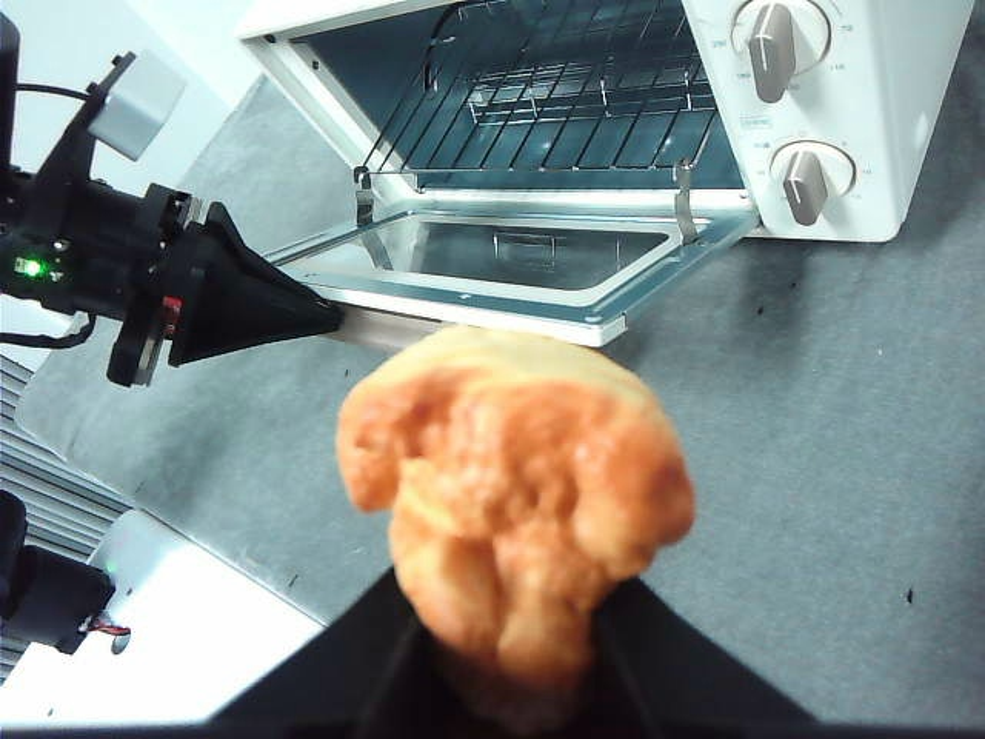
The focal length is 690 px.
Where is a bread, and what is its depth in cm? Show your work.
Position in the image: (517, 508)
Edges: (399, 582), (675, 432)
Size in pixels = sqrt((675 - 399)**2 + (582 - 432)**2) = 314 px
Real size ~ 3.9 cm
Depth = focal length * real size / size in pixels = 690 * 3.9 / 314 = 8.6 cm
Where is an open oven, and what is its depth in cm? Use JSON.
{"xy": [801, 94], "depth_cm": 28.4}
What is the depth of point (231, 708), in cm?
6.9
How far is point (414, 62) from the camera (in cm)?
50.5
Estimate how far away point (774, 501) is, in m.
0.329
